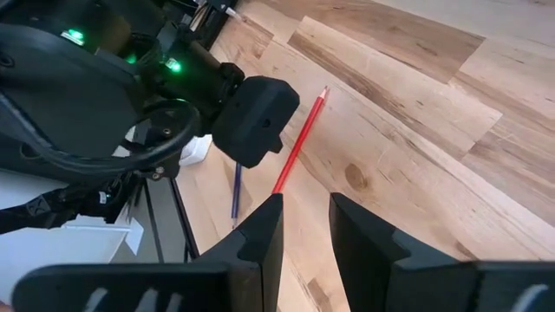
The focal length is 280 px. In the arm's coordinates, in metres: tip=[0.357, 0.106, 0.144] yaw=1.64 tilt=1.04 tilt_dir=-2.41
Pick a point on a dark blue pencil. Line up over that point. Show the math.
Dark blue pencil: pixel (238, 178)
Going straight down, the gripper lands at: (445, 236)
Offset right in the image: about -0.248 m
Offset up in the image: about 0.097 m
Image right, in the arm's axes = (cos(yaw), sin(yaw)) = (cos(1.64), sin(1.64)) = (-0.069, 0.998)
Image up, in the arm's axes = (-sin(yaw), cos(yaw)) = (-0.998, -0.069)
Move = offset right * image right + offset up * image up = -0.248 * (-0.069, 0.998) + 0.097 * (-0.998, -0.069) = (-0.080, -0.254) m
Target = tip + move = (0.357, 0.106) + (-0.080, -0.254) = (0.277, -0.148) m
Distance to move = sqrt((-0.080)^2 + (-0.254)^2) = 0.266 m
Lined up before the move (within 0.02 m)? 0.266 >= 0.02, so no
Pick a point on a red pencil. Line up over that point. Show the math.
Red pencil: pixel (321, 100)
Going straight down, the gripper lands at: (445, 236)
Offset right in the image: about -0.098 m
Offset up in the image: about 0.159 m
Image right, in the arm's axes = (cos(yaw), sin(yaw)) = (cos(1.64), sin(1.64)) = (-0.069, 0.998)
Image up, in the arm's axes = (-sin(yaw), cos(yaw)) = (-0.998, -0.069)
Move = offset right * image right + offset up * image up = -0.098 * (-0.069, 0.998) + 0.159 * (-0.998, -0.069) = (-0.152, -0.109) m
Target = tip + move = (0.357, 0.106) + (-0.152, -0.109) = (0.205, -0.003) m
Distance to move = sqrt((-0.152)^2 + (-0.109)^2) = 0.187 m
Lined up before the move (within 0.02 m)? 0.187 >= 0.02, so no
